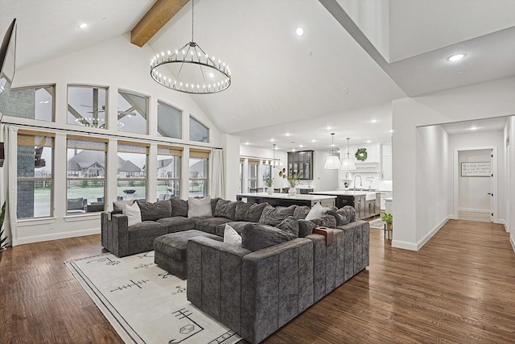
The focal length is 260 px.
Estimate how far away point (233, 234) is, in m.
2.604
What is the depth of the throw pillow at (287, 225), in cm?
275.1
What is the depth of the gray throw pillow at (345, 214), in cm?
377.0
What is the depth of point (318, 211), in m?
3.631
